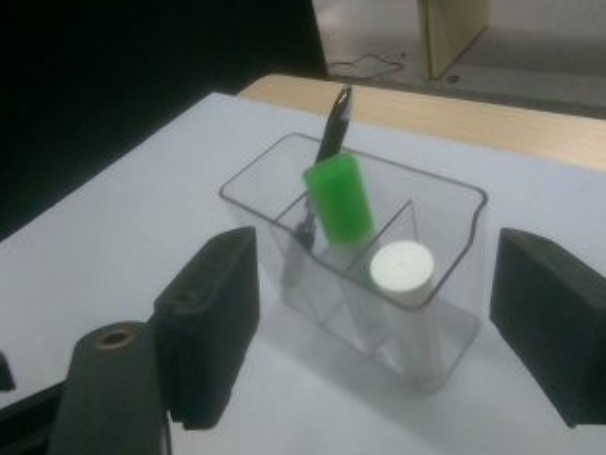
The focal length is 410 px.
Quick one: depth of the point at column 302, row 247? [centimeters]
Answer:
19.4 centimeters
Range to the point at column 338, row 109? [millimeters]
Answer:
205 millimeters
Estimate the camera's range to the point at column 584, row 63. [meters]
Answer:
1.580 meters
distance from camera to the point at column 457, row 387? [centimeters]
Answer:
21.7 centimeters
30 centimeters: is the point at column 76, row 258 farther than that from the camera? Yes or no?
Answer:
yes
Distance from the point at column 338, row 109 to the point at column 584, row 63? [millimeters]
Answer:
1884 millimeters
